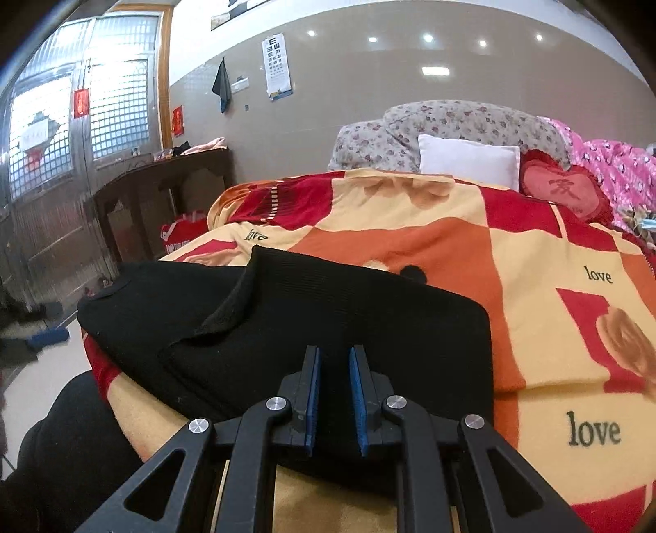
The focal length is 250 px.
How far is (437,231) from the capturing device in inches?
10.90

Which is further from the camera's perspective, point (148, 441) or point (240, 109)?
point (240, 109)

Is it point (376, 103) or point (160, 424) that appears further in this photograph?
point (376, 103)

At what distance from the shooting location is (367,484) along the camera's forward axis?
80mm

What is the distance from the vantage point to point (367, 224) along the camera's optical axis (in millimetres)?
348

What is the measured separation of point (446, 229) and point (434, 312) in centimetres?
18.3

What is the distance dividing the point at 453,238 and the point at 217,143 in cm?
184.6

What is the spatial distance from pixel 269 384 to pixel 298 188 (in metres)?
0.423

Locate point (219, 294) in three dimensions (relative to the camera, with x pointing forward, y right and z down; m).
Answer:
(0.174, -0.081, 0.003)

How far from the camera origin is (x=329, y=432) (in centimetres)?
9.2

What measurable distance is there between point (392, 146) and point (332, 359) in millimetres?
1040

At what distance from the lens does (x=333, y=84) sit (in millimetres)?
1114

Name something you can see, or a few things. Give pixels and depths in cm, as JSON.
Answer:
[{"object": "blanket", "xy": [532, 254], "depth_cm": 22.5}]

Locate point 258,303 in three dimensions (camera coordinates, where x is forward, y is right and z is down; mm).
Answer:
(152, -43, 8)

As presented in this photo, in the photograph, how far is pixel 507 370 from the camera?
12.7 centimetres

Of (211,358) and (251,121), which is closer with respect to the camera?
(211,358)

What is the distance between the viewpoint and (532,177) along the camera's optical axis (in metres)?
0.637

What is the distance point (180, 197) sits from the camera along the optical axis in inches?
77.83
